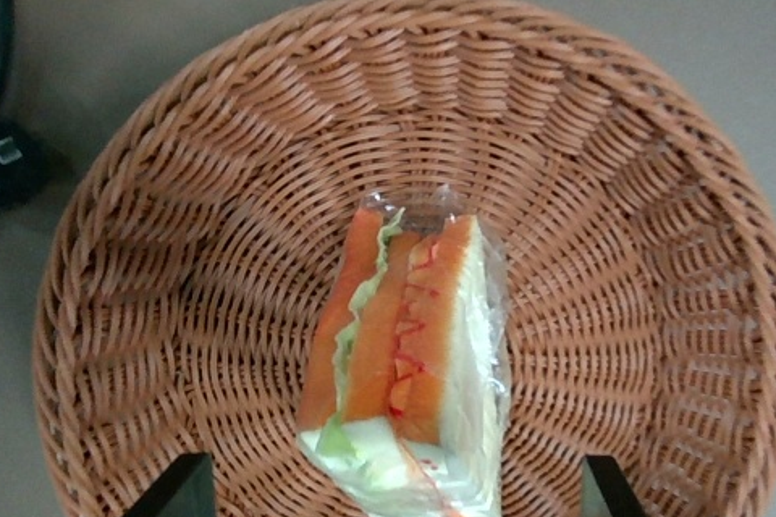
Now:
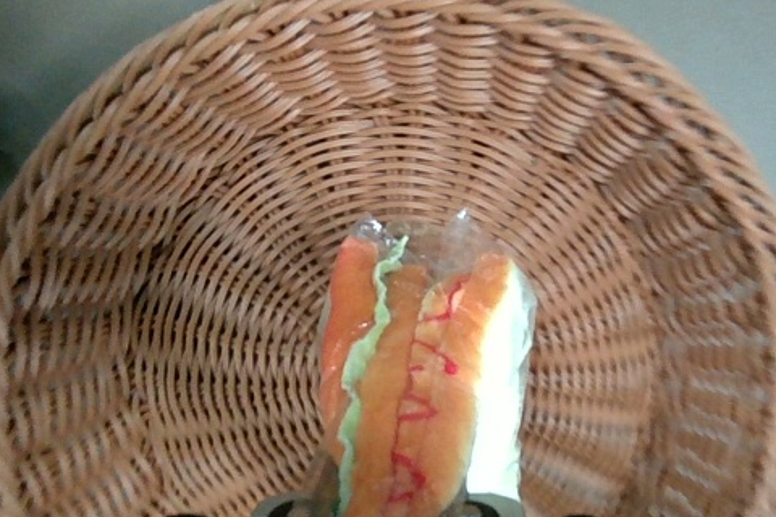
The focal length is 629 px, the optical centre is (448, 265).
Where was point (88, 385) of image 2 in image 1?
[140, 365]
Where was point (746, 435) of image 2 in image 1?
[738, 411]
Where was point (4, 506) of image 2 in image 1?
[70, 472]
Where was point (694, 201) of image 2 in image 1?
[691, 198]
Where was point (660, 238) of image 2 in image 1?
[660, 232]
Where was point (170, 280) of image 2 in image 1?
[214, 270]
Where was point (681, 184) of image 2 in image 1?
[679, 184]
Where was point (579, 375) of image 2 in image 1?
[586, 358]
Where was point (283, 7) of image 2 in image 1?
[325, 25]
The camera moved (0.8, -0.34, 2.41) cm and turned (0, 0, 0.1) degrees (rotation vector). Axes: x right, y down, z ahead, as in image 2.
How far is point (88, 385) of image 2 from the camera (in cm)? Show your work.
In image 1: (140, 365)
Lens distortion: small
Corrected for the turn = (140, 365) rotated by (0, 0, -0.1) degrees = (140, 366)
Shift in x = 140 - 88 = 52 px
Pixels from centre = 140 - 448 = -308 px
Depth = (focal length * move right - pixels from centre * move ahead) / shift = (629 * 0.8 - (-308) * 2.41) / 52 = (503.2 - (-742.28)) / 52 = 1245.48 / 52 = 24.0 cm
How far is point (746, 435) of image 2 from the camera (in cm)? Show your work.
In image 1: (738, 411)
Lens distortion: small
Corrected for the turn = (738, 411) rotated by (0, 0, -0.1) degrees = (738, 410)
Shift in y = 410 - 435 = -25 px
Pixels from centre = 410 - 265 = 145 px
Depth = (focal length * move down - pixels from centre * move ahead) / shift = (629 * (-0.34) - 145 * 2.41) / (-25) = (-213.86 - 349.45) / (-25) = -563.31 / (-25) = 22.5 cm
